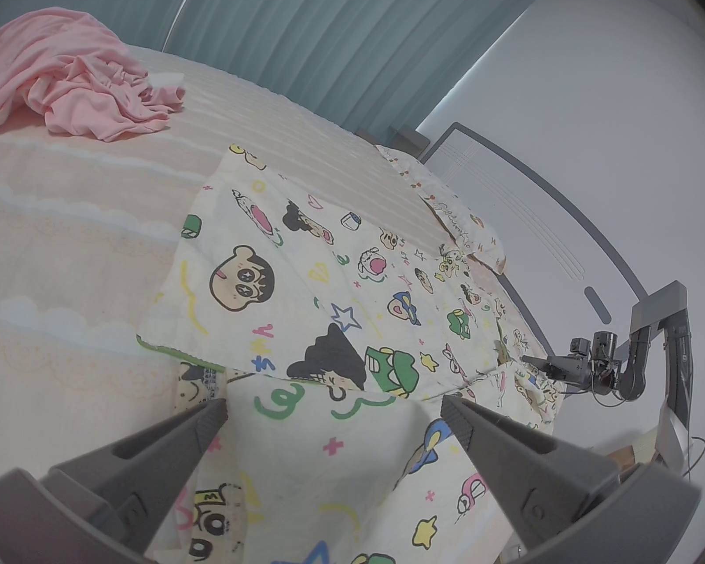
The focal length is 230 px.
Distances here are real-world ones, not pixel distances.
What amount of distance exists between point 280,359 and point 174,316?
5.8 centimetres

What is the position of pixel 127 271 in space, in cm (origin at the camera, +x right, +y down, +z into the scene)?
(-12.1, -0.7, 8.9)

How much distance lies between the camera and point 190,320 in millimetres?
96

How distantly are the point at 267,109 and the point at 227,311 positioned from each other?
2.066ft

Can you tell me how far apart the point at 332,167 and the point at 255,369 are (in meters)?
0.419

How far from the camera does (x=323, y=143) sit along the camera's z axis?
545 millimetres

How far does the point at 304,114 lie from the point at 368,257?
0.819 metres

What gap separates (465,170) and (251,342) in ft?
4.541

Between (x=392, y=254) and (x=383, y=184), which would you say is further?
(x=383, y=184)

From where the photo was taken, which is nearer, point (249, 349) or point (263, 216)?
point (249, 349)

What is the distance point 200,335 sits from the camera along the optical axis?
0.314 ft

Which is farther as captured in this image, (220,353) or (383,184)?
(383,184)

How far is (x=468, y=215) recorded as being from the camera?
2.344 feet

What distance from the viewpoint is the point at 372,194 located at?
46.4 cm

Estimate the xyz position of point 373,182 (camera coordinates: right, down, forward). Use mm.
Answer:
(55, -249, 549)

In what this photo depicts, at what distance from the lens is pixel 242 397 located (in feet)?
0.282

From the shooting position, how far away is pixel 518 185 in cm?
91.6

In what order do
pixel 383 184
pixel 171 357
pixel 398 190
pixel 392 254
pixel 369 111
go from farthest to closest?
1. pixel 369 111
2. pixel 398 190
3. pixel 383 184
4. pixel 392 254
5. pixel 171 357

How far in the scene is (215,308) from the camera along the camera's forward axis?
10.8 centimetres

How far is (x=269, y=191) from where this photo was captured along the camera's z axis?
0.202 meters

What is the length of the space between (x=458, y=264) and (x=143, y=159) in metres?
0.565

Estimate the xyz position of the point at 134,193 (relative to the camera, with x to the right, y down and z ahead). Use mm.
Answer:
(-157, -67, 116)

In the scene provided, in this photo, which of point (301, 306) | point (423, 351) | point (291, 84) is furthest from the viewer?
point (291, 84)
